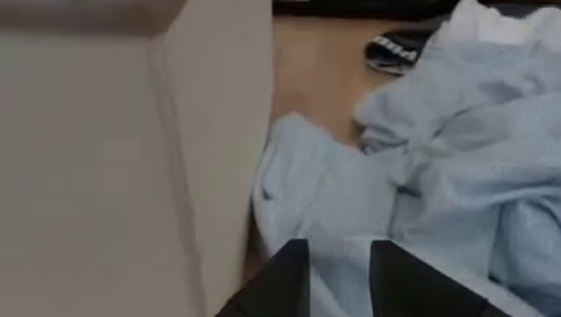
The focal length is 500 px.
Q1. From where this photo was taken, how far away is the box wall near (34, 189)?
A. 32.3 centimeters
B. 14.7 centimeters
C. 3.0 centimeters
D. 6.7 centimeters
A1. B

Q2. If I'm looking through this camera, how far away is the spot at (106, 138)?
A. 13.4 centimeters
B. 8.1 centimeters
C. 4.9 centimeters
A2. A

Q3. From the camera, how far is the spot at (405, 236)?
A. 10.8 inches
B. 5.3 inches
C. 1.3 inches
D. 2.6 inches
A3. A

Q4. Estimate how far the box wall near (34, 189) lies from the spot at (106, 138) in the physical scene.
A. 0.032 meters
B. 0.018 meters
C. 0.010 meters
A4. A

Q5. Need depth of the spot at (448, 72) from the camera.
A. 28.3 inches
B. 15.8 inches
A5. B

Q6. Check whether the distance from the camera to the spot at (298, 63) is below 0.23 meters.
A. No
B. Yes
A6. A

